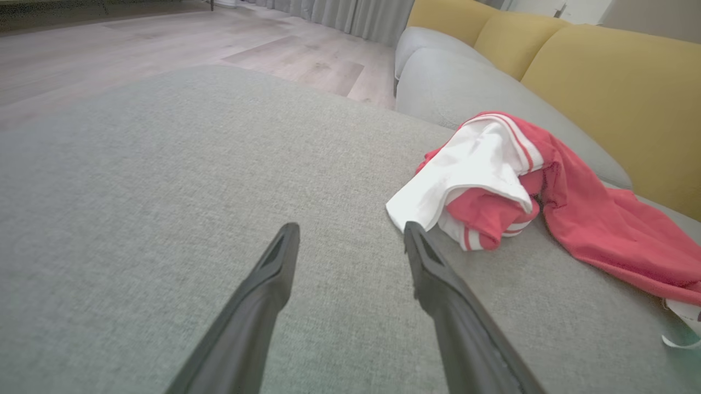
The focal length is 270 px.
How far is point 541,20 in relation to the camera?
1.418m

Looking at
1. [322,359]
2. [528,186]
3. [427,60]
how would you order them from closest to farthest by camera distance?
1. [322,359]
2. [528,186]
3. [427,60]

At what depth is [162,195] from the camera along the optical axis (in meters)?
0.175

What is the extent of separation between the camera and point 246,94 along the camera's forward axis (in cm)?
32.2

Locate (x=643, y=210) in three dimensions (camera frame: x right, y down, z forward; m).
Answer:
(0.345, 0.003, 0.297)

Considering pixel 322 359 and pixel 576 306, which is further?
pixel 576 306

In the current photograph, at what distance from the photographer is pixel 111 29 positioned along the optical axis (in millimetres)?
1405

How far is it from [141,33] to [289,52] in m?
0.886

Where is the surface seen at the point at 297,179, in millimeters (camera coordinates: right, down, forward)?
(-42, -23, 215)

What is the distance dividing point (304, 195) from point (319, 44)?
2602mm

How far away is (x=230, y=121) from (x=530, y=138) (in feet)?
0.870

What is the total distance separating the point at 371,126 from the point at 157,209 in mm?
240

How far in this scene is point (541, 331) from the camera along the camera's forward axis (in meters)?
0.167

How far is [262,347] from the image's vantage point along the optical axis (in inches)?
2.64

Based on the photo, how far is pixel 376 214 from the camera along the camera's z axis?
207mm

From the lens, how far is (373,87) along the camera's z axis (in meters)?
1.743

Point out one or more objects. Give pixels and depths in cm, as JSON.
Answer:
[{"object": "white sleeve", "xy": [471, 169], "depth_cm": 18.0}]

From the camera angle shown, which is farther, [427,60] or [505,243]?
[427,60]
